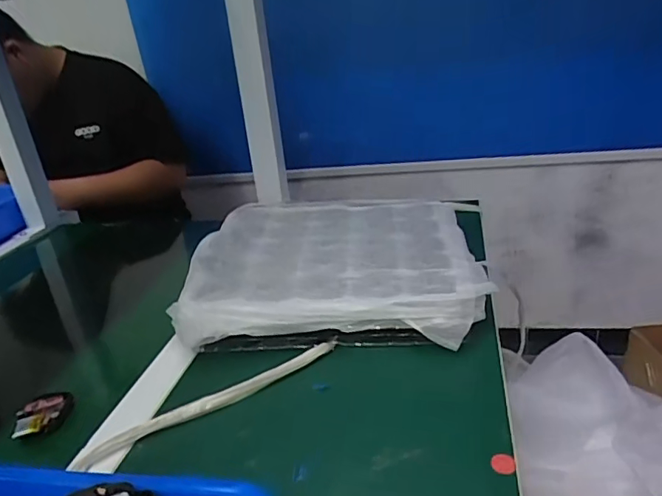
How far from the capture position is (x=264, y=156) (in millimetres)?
742

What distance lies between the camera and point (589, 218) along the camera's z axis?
101.8 centimetres

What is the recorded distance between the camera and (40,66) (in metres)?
1.05

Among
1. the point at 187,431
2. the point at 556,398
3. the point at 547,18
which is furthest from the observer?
the point at 556,398

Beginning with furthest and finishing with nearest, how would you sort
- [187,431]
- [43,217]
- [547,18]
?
1. [43,217]
2. [547,18]
3. [187,431]

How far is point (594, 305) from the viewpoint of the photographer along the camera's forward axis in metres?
1.15

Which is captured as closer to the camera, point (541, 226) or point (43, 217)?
point (43, 217)

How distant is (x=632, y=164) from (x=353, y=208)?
1.863 feet

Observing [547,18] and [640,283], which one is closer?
[547,18]

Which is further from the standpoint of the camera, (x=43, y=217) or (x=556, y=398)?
(x=43, y=217)

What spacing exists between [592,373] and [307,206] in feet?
1.30

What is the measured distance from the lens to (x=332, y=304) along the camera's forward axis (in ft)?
1.56

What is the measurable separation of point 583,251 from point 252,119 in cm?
75.0

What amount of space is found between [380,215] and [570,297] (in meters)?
0.73

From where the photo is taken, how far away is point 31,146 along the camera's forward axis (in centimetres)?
85.9

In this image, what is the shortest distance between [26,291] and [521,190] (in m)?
1.04

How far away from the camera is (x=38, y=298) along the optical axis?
43.42 inches

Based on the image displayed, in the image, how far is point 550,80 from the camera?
0.70 m

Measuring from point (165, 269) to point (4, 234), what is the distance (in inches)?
16.91

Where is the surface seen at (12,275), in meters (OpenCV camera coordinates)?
(-0.655, 0.057, 1.062)

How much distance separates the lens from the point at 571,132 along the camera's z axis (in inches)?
33.92

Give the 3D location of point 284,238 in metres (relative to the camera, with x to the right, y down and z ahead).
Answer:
(-0.054, -0.011, 0.606)

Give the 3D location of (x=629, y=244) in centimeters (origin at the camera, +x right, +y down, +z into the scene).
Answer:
(60.5, -0.7, 104.9)
